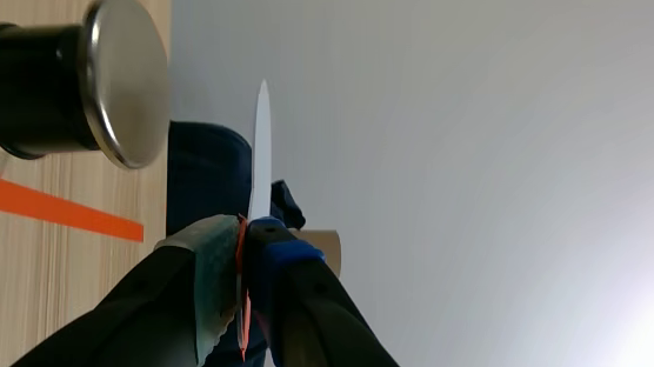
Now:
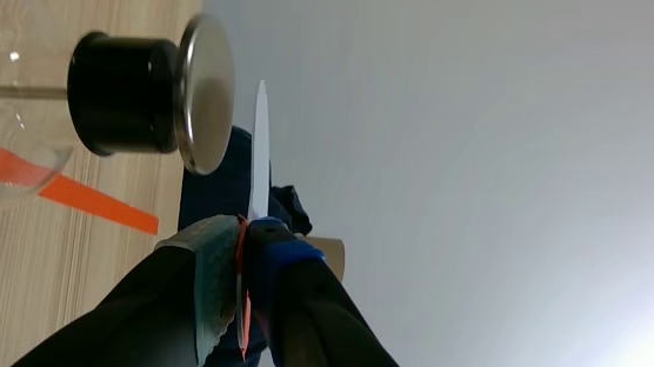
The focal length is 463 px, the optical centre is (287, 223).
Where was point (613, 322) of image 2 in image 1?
[623, 292]
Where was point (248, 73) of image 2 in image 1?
[230, 71]
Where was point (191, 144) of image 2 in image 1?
[111, 136]
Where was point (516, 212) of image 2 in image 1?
[515, 188]
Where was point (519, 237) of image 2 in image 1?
[520, 213]
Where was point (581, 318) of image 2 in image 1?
[590, 290]
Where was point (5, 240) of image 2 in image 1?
out of view
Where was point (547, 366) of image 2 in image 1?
[560, 341]
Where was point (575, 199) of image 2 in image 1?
[574, 170]
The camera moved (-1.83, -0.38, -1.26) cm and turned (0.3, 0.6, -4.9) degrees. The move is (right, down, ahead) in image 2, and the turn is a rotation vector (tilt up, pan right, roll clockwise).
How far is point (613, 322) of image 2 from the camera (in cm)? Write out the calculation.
Match in image 1: (623, 292)
Lens distortion: too large to triangulate
Depth by eye ~ 115.7 cm
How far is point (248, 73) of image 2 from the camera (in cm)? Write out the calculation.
Match in image 1: (230, 71)
Lens distortion: small
With the camera's turn undone = (230, 71) rotated by (-0.3, -0.6, 4.9) degrees = (238, 69)
Disparity in x = 238 - 248 = -10 px
Pixels from centre = 238 - 287 = -49 px
Depth = (focal length * move right - pixels from centre * move ahead) / disparity = (463 * (-1.83) - (-49) * (-1.26)) / (-10) = (-847.29 - 61.74) / (-10) = -909.03 / (-10) = 90.9 cm
